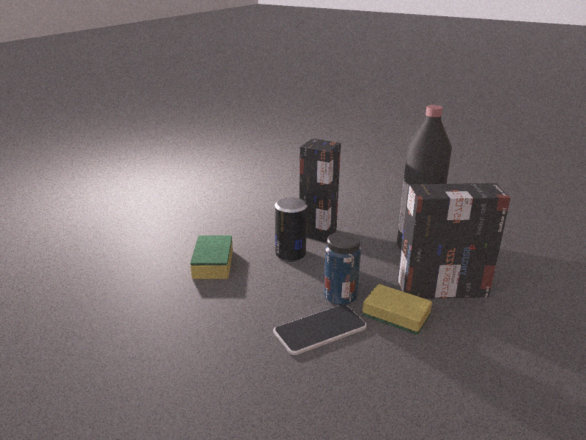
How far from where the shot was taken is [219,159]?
164.2 cm

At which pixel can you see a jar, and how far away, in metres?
[342,268], 0.939 metres

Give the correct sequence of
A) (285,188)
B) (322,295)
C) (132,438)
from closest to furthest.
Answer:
(132,438), (322,295), (285,188)

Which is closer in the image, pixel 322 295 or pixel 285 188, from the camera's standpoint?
pixel 322 295

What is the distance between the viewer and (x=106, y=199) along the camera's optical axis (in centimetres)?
138.3

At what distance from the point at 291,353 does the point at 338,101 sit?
158.2 cm

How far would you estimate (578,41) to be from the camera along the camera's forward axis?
3.72 meters

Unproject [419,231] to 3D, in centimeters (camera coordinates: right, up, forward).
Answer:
(22.2, -2.0, 93.2)

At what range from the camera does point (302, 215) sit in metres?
1.07

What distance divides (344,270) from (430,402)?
0.875 feet

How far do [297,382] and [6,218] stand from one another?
0.88 meters

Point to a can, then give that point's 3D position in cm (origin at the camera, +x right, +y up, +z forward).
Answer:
(291, 229), at (-0.4, -1.9, 107.6)

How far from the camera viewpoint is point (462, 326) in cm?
93.0

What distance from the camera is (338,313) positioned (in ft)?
3.11

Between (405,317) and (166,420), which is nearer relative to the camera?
(166,420)

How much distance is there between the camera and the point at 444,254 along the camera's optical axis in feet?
3.14

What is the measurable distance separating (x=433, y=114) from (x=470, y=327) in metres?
0.41

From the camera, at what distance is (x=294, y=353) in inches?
33.80

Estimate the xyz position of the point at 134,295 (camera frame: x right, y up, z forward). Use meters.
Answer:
(-0.301, -0.142, 1.006)
